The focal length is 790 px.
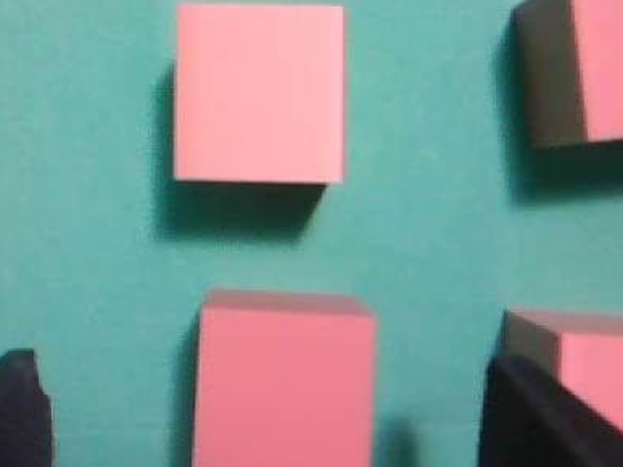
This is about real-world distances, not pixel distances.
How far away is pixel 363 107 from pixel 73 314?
0.07 m

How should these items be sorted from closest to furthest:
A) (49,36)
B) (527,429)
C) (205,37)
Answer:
1. (527,429)
2. (205,37)
3. (49,36)

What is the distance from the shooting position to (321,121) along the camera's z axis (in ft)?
0.45

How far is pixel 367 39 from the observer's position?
166 mm

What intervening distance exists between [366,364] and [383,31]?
71 millimetres

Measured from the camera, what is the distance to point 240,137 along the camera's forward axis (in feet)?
0.45

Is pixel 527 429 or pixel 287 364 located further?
pixel 287 364

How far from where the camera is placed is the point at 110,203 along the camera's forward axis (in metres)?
0.16

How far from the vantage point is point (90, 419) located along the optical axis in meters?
0.17

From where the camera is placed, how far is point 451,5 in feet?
0.55

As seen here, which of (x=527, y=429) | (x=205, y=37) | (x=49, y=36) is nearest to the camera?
(x=527, y=429)

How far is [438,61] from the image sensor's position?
16.7 cm

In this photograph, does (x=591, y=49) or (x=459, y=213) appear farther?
(x=459, y=213)

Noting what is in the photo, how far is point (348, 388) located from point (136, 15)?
88mm

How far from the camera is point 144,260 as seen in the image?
0.17 meters

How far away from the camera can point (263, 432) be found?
0.450ft

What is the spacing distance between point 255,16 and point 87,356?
0.08 m

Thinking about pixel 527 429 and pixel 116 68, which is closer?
pixel 527 429

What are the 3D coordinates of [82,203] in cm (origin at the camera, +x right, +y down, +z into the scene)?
(-4.8, -0.6, 16.4)

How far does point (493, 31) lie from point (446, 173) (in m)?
0.03

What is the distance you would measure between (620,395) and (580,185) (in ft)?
0.15

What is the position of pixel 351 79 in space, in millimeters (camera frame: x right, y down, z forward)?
(9, -33, 166)

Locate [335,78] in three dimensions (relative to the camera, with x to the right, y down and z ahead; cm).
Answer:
(0.4, -2.7, 13.6)
